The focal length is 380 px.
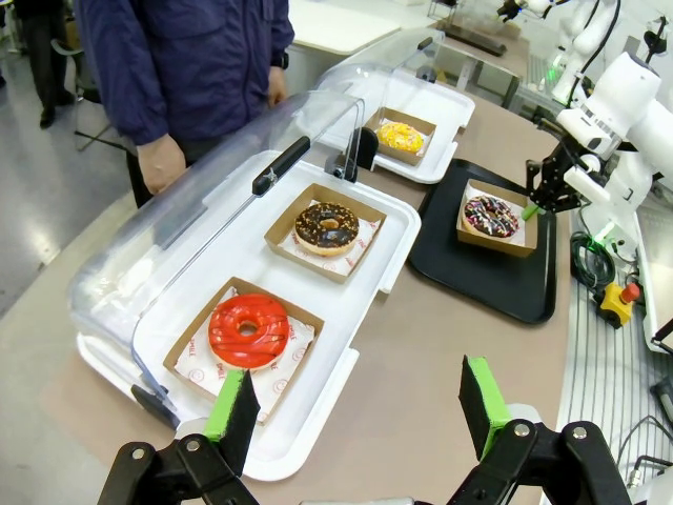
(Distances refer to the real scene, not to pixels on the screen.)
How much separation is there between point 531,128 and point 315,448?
1.009 metres

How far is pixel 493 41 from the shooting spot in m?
1.610

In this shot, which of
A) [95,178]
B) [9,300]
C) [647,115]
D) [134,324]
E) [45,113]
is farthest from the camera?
[45,113]

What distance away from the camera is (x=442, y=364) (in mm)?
461

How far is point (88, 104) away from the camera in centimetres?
217.2

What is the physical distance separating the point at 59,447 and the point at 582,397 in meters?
1.527

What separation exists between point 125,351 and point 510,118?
3.576ft

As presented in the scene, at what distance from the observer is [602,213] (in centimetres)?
86.3

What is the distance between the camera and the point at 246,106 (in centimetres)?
69.0

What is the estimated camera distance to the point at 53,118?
196.9 centimetres

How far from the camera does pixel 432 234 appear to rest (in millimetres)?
612

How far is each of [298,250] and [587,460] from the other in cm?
47.9

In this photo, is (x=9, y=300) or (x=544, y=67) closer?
(x=9, y=300)

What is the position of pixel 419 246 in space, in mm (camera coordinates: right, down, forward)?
(130, -18, 589)

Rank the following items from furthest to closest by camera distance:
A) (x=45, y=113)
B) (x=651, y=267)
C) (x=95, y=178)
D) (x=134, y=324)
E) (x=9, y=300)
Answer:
(x=45, y=113) → (x=95, y=178) → (x=9, y=300) → (x=651, y=267) → (x=134, y=324)

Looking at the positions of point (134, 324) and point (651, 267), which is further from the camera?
point (651, 267)

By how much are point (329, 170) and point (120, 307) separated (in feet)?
1.374

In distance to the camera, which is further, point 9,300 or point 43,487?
point 9,300

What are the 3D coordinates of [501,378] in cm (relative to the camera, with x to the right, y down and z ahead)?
(21.9, 15.9, 45.7)

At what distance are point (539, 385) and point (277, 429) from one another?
35.3 cm

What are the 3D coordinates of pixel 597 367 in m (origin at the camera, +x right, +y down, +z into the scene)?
(0.554, 0.232, 0.652)

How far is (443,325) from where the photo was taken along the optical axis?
0.499m

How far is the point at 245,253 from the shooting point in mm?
524
